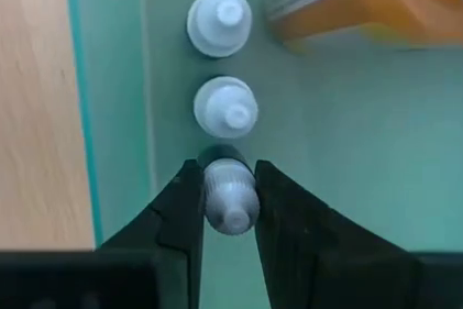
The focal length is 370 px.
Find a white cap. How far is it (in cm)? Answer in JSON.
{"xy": [218, 25], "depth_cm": 10.0}
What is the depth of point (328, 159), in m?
0.139
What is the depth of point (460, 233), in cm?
14.9
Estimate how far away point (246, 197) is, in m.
0.093
